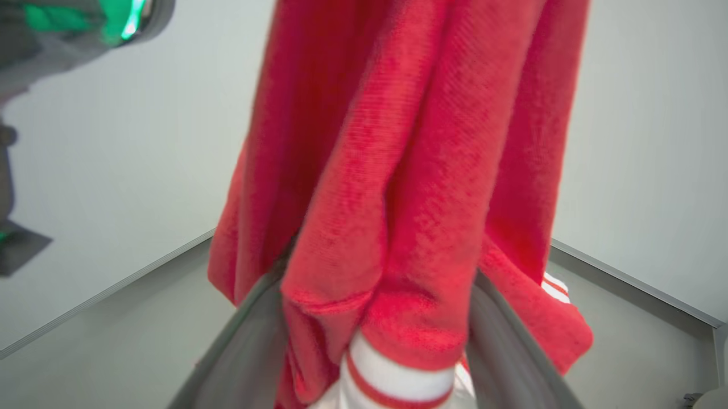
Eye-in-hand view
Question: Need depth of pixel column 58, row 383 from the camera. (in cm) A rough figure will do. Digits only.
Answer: 44

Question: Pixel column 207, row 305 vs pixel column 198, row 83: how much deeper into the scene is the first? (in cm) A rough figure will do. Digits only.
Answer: 9

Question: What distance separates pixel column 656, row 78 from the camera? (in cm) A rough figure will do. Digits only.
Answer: 39

